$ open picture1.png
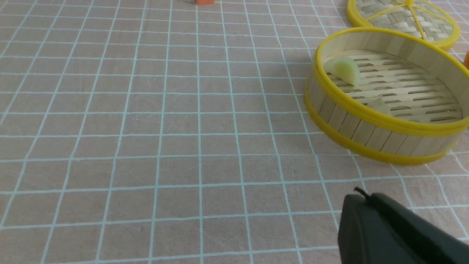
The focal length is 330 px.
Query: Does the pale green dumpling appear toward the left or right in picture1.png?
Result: right
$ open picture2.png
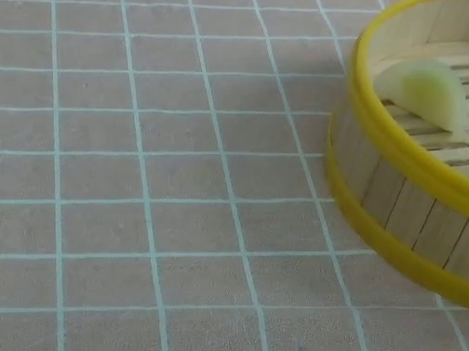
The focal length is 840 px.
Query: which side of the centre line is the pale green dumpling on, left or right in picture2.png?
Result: right
